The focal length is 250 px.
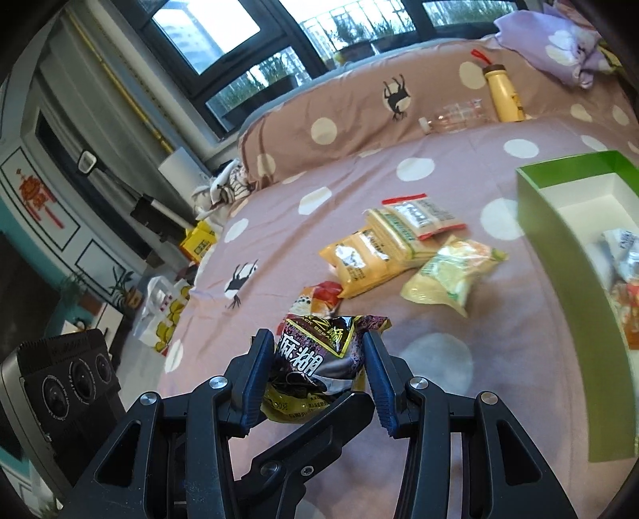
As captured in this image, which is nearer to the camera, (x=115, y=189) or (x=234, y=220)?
(x=234, y=220)

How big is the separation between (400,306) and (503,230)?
0.495 ft

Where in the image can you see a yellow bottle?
(503,95)

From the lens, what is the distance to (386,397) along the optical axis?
0.07 meters

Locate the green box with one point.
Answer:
(559, 255)

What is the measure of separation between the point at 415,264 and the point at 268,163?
54.6 cm

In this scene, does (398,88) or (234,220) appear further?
(234,220)

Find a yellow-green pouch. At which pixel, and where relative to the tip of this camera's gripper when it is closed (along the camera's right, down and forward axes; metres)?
(451,275), offset (0.115, -0.034, 0.062)

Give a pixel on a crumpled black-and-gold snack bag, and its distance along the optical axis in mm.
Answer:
[319,359], 102 mm

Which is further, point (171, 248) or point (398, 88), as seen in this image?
point (171, 248)

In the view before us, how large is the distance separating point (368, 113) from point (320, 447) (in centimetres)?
61.0

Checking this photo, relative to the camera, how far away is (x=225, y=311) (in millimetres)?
360

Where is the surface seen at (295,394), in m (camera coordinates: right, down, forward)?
(-0.010, 0.056, 0.102)

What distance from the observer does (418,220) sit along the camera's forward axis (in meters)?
0.26

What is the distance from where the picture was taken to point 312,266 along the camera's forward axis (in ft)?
1.12

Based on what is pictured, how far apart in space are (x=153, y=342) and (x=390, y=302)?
902 millimetres

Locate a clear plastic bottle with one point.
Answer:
(455, 116)

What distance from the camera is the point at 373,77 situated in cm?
42.7

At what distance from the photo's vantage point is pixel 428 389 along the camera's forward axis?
6.9 centimetres

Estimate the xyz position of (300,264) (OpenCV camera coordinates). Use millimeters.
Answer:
(-24, -12, 355)

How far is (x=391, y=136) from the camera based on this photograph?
500 millimetres

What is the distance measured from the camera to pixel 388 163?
0.41 m
